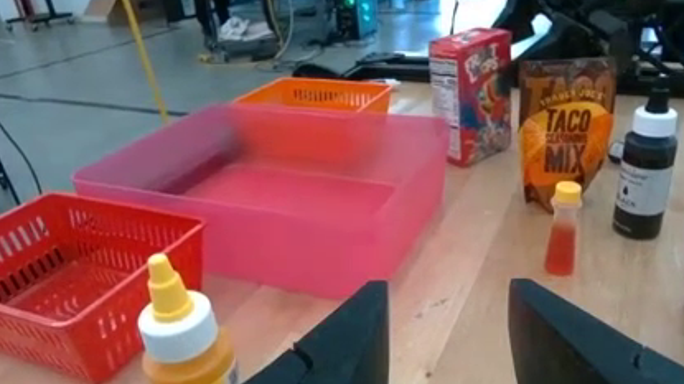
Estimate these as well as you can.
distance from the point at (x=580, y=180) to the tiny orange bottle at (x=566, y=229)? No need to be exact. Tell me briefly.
Approximately 10 cm.
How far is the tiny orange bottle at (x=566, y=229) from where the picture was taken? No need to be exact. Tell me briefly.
Roughly 34 cm.
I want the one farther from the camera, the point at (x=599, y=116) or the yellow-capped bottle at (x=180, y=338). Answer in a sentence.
I'd go with the point at (x=599, y=116).
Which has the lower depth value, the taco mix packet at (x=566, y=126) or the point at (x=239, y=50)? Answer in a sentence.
The taco mix packet at (x=566, y=126) is nearer.
